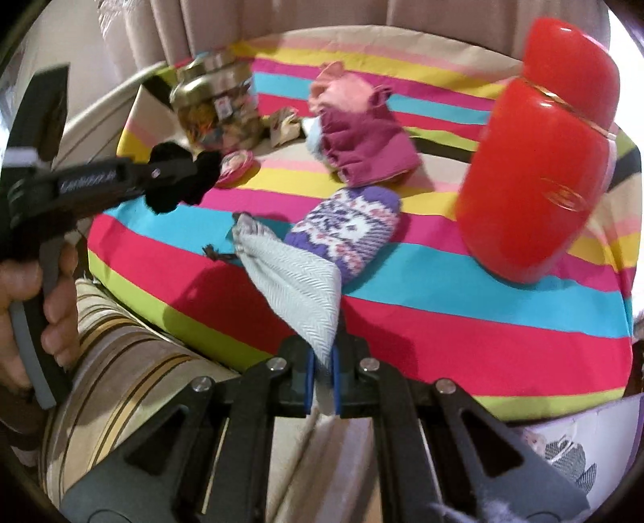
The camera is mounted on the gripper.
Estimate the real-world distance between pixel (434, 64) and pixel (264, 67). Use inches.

roughly 15.2 inches

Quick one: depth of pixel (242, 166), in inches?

Looks like 12.0 inches.

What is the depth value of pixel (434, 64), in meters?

The depth is 0.376 meters.

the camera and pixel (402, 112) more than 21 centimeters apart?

yes

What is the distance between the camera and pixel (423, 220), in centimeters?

Depth: 24.2 centimeters.

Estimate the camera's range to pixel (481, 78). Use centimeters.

Pixel (481, 78) sits about 35.5 centimeters away.

